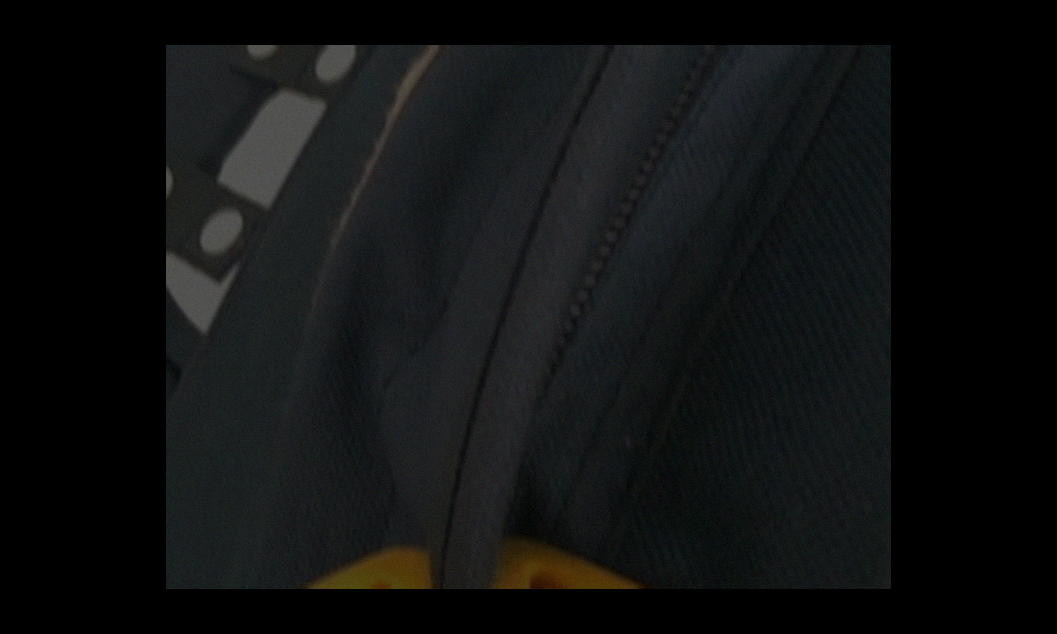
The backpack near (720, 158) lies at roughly 3.6 inches from the camera.
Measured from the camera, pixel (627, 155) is 3.3 inches away.
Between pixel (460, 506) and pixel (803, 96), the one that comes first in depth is pixel (460, 506).
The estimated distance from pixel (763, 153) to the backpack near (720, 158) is 0.3 inches.
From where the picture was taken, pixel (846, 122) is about 3.9 inches away.
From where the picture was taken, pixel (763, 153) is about 3.8 inches away.
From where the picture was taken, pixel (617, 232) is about 3.4 inches away.
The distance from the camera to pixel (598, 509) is 3.8 inches.
